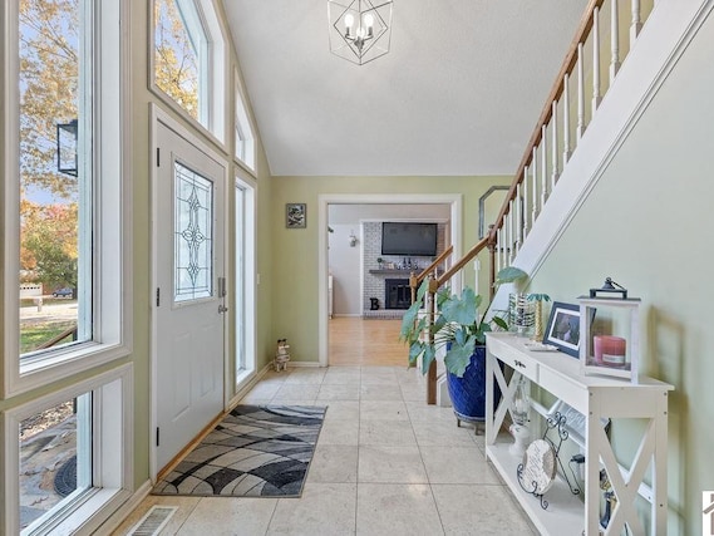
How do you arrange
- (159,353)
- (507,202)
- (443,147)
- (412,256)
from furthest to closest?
1. (412,256)
2. (443,147)
3. (507,202)
4. (159,353)

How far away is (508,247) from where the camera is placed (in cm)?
263

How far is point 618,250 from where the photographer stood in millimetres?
1514

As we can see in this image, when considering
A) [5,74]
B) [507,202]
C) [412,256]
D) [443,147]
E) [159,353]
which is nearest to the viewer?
[5,74]

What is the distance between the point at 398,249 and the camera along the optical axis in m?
8.90

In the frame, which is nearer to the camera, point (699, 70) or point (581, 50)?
point (699, 70)

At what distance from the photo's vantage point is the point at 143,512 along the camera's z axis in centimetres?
175

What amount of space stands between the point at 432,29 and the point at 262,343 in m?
3.25

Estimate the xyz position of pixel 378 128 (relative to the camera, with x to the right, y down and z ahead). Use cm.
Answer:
(21, -139, 374)

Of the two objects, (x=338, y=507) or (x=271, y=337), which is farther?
(x=271, y=337)

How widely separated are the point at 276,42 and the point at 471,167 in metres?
2.31

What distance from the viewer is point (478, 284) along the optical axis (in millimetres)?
4192

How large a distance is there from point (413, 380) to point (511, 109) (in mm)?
2766

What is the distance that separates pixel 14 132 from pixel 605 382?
2082mm

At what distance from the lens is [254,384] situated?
3.57 meters

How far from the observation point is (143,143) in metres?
1.91

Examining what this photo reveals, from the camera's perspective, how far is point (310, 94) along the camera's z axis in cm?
343

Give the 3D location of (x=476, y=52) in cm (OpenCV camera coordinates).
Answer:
(98, -177, 308)

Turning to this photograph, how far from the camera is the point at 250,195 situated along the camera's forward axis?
3623mm

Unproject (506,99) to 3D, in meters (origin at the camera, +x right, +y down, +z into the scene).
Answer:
(1.36, -1.53, 3.42)

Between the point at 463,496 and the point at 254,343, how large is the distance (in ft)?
7.92

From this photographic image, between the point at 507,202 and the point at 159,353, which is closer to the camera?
the point at 159,353

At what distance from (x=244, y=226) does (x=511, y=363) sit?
2708 mm
